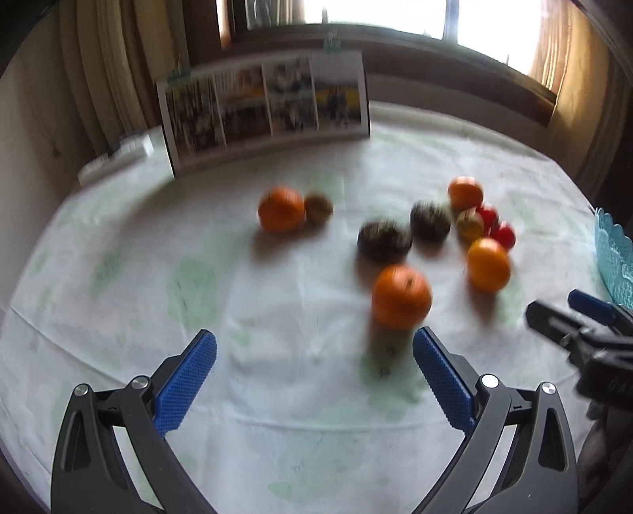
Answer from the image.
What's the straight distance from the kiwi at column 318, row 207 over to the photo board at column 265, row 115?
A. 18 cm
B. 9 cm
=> A
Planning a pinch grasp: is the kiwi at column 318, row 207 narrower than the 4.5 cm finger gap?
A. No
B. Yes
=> B
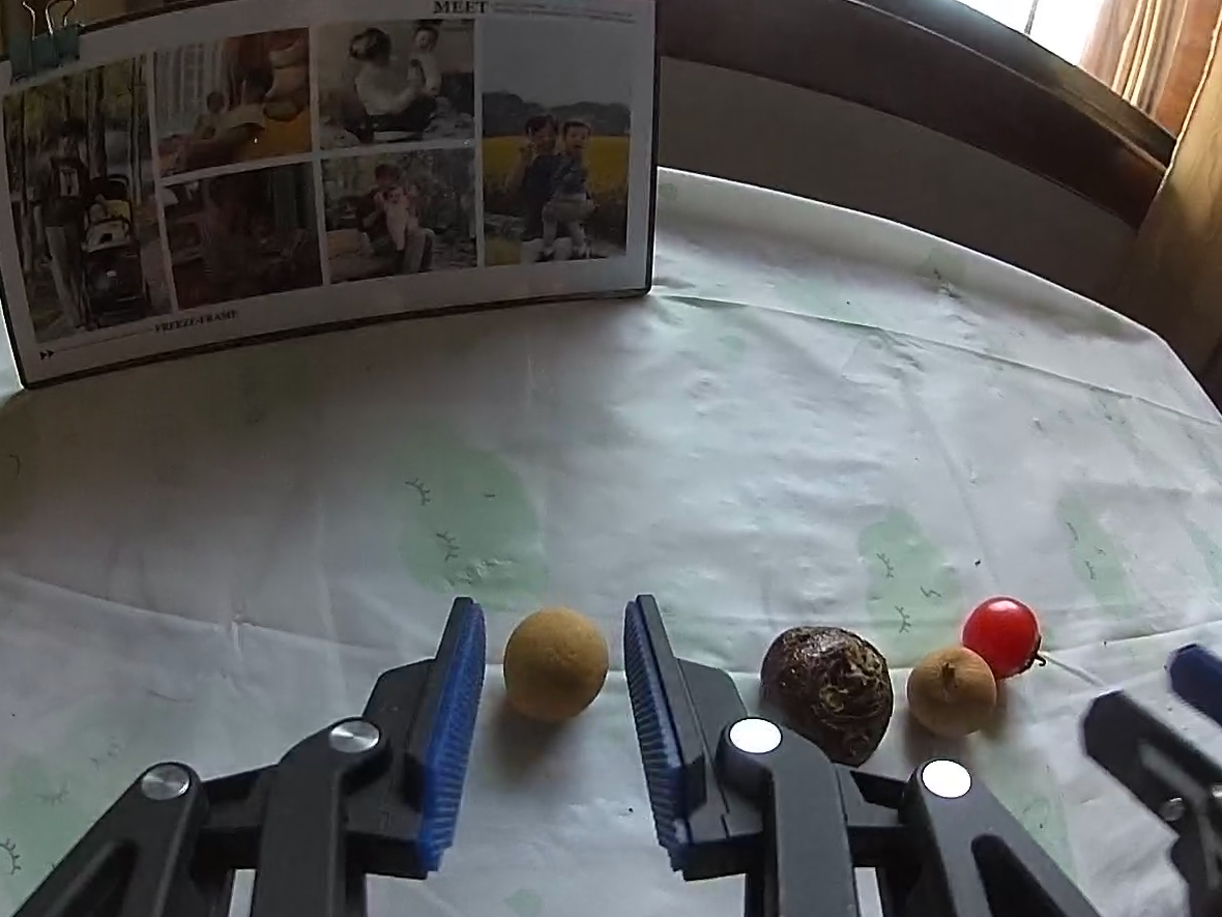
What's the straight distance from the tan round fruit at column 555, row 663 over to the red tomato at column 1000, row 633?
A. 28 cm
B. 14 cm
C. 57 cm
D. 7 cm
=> B
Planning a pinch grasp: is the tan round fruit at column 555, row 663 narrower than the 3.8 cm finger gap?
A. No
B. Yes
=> B
